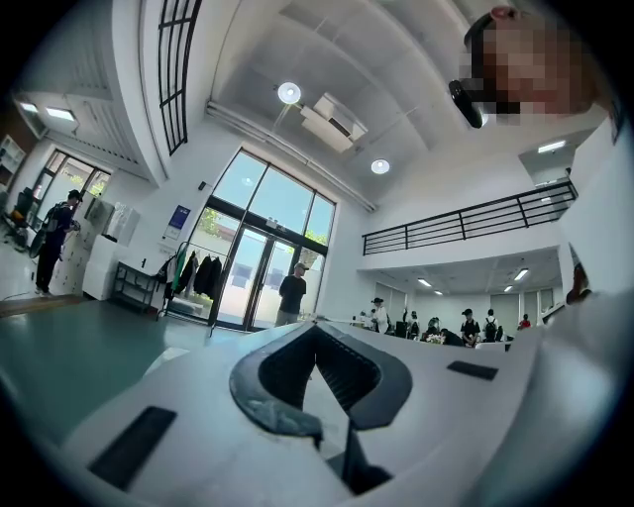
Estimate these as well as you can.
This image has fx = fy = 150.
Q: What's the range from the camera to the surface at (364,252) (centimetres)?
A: It's roughly 529.7 centimetres from the lens.
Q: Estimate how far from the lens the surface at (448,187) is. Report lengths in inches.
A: About 127.3 inches from the camera.
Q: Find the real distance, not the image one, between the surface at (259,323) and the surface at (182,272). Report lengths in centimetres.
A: Around 203.2 centimetres.
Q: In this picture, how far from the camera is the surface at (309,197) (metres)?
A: That's 4.723 metres.
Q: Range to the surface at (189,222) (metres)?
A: It's roughly 2.471 metres from the lens.
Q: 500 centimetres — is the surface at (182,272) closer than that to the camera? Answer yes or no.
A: yes
